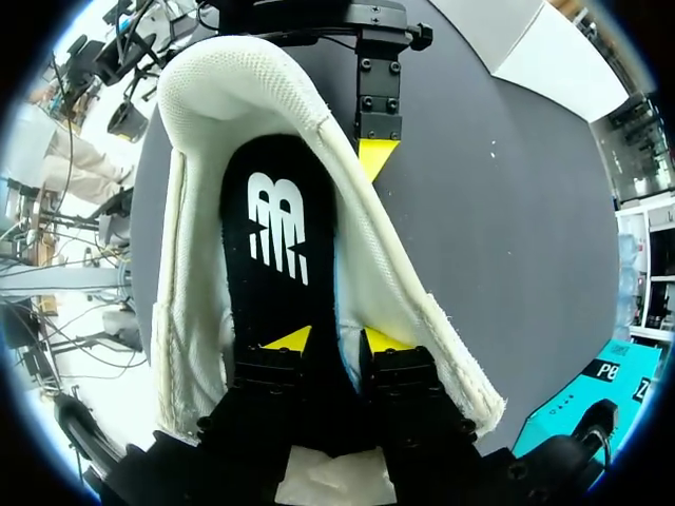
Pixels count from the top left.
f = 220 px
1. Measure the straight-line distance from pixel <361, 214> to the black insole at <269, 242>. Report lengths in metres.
About 0.063 m apart.
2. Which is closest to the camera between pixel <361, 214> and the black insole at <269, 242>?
The nearer one is pixel <361, 214>.
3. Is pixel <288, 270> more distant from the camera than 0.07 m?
yes
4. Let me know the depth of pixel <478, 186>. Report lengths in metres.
Around 0.146 m.
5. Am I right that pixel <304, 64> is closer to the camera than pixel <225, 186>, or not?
no
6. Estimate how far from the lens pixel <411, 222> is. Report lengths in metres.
Roughly 0.146 m from the viewpoint.
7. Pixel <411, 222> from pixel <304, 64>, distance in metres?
Looks like 0.176 m.
